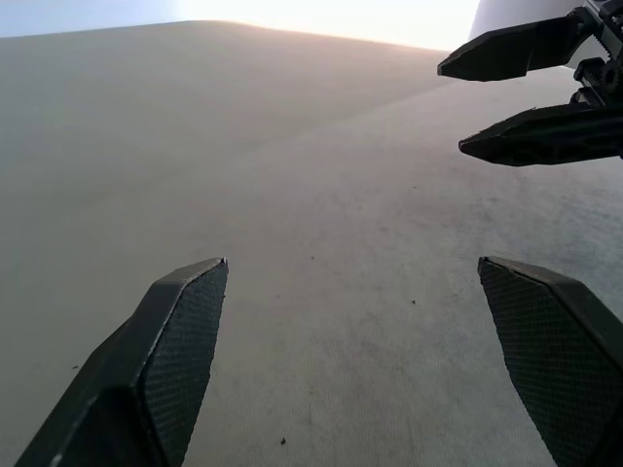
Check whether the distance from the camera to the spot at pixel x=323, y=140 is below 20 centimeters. No.
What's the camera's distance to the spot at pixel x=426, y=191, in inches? Around 10.1 inches.
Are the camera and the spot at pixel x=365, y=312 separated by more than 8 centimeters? Yes.
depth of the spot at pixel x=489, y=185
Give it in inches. It's about 10.7 inches away.
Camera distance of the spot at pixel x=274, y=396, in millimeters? 138 millimeters or so.
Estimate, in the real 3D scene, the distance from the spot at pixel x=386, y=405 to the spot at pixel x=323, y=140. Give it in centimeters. 21.1 centimeters
